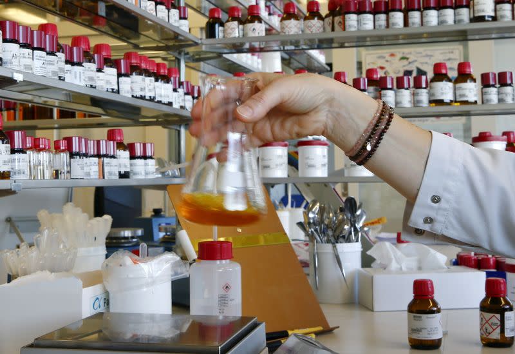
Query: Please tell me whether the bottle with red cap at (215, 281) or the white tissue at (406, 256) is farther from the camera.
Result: white tissue
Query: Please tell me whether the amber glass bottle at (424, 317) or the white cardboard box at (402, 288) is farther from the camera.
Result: white cardboard box
